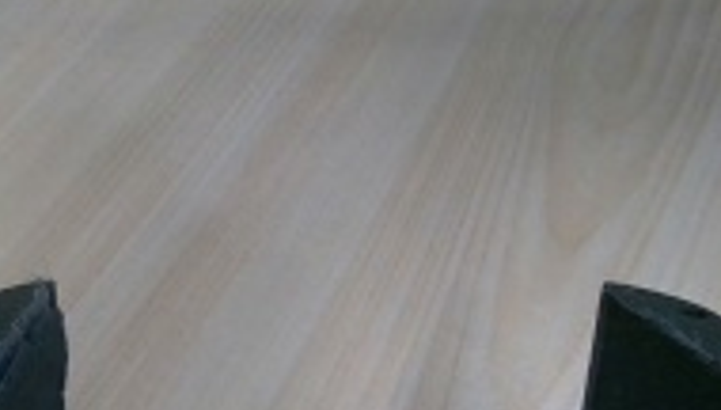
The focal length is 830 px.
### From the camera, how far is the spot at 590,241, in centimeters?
17.6 centimeters

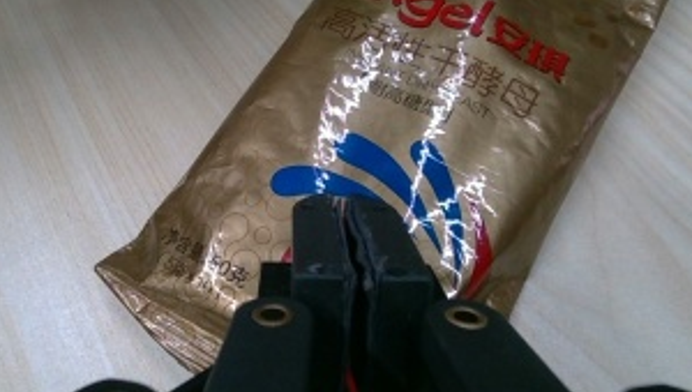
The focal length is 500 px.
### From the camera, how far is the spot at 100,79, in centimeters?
15.9 centimeters

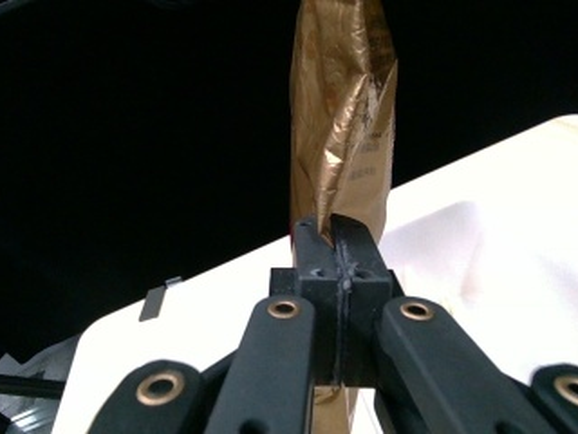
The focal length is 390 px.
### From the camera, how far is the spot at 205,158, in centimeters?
92.3 centimeters

